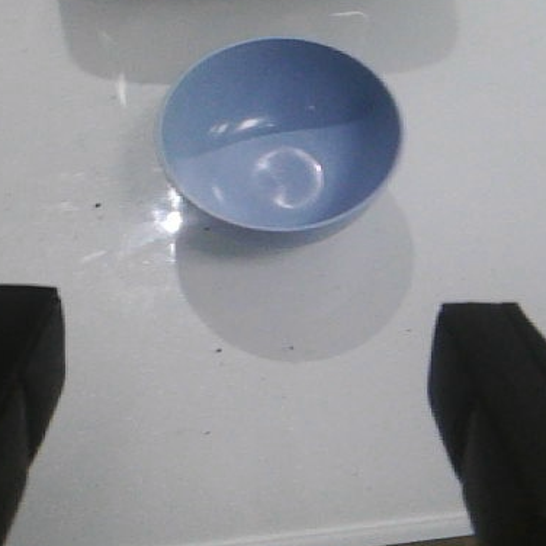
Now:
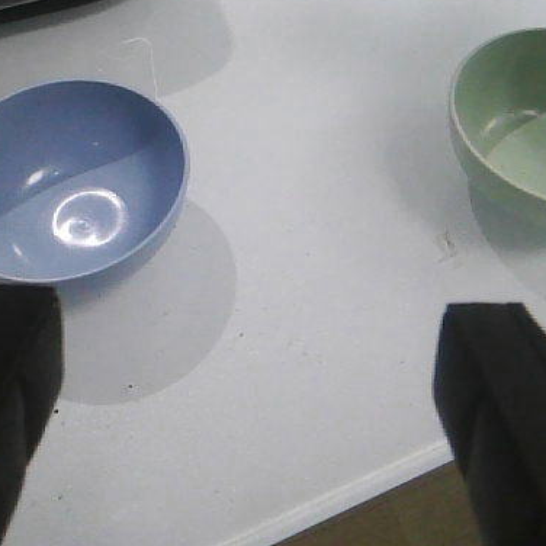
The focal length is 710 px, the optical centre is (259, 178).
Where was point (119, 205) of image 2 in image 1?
[317, 173]
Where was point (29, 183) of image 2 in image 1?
[241, 128]
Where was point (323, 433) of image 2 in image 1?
hidden
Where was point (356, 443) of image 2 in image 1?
hidden
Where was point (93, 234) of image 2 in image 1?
[284, 193]
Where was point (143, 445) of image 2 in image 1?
[292, 407]
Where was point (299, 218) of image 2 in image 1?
[494, 234]
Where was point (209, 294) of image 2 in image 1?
[386, 283]
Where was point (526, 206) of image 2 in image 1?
out of view
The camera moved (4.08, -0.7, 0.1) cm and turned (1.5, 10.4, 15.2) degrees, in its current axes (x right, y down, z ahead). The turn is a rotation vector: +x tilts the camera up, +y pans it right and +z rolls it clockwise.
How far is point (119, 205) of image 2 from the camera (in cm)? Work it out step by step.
Same point in image 1: (317, 173)
Lens distortion: small
Without the rotation = (317, 173) rotated by (-1.5, -10.4, -15.2) degrees = (188, 193)
Disparity in x = 188 - 119 = 69 px
Pixels from centre = 188 - 259 = -71 px
Depth = (focal length · move right - pixels from centre · move ahead) / disparity = (710 · 4.08 - (-71) · 0.1) / 69 = (2896.8 - (-7.1)) / 69 = 2903.9 / 69 = 42.1 cm
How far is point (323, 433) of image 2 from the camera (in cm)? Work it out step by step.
Same point in image 1: hidden, so can't triangulate
Estimated depth ≈ 35.4 cm
